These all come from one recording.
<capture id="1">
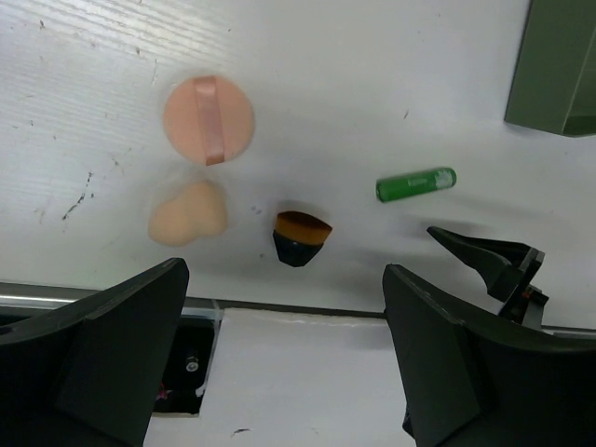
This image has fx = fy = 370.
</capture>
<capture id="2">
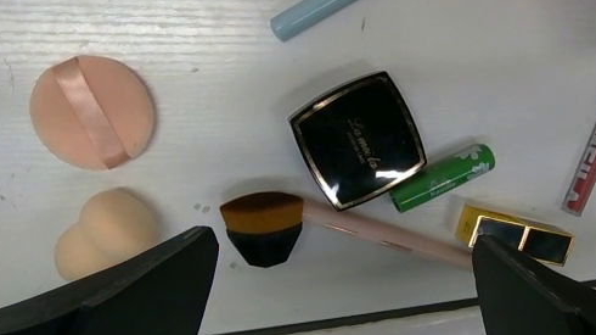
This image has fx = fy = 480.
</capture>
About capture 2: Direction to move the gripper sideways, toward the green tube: right.
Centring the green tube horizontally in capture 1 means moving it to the left.
